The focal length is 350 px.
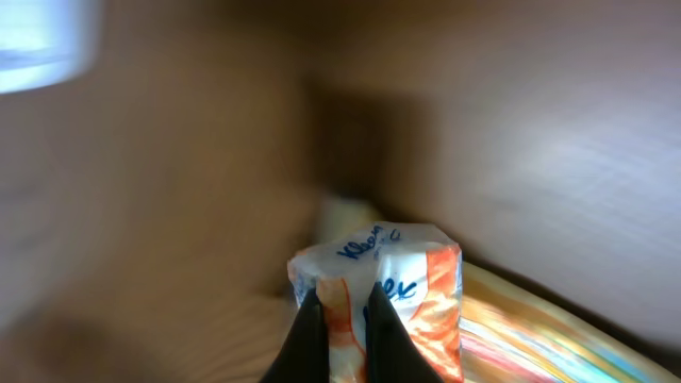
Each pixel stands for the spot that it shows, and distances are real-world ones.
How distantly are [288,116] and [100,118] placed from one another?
0.10m

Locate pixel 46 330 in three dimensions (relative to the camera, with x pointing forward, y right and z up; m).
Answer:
(0.387, -0.329, -0.159)

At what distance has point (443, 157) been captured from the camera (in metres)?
0.13

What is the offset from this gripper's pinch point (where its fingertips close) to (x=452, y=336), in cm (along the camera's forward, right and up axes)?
(1.2, 3.6, -1.1)

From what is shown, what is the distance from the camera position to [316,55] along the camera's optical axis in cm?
12.6

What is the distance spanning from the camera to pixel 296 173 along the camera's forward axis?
0.16 m

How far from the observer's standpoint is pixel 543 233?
0.13m

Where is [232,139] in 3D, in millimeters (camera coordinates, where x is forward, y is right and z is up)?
(157, -48, 23)

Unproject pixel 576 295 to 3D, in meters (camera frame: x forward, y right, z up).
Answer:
(0.145, 0.101, -0.045)

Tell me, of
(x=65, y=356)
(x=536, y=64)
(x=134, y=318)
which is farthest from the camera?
(x=65, y=356)

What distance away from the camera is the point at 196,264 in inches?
8.53

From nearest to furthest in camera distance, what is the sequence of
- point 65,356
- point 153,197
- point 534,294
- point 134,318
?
point 534,294 → point 153,197 → point 134,318 → point 65,356

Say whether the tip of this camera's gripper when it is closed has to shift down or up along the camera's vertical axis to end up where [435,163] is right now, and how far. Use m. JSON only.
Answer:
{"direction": "up", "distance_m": 0.045}

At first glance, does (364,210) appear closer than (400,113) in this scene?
No

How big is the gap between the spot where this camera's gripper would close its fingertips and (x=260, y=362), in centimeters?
20.0

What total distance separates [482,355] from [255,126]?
139mm

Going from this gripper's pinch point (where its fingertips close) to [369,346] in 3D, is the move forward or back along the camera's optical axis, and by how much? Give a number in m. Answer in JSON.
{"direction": "back", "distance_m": 0.019}

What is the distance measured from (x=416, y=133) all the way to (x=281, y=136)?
0.06 meters

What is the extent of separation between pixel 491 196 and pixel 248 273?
0.14 meters

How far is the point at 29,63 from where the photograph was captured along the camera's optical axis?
14.5cm

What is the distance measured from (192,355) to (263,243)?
178mm

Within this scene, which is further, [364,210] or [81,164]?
[81,164]

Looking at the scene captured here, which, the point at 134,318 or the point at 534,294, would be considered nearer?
the point at 534,294

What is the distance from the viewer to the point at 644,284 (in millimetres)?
132

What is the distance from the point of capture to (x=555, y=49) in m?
0.10

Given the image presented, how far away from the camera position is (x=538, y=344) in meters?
0.14

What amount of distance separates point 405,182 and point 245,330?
17.0cm
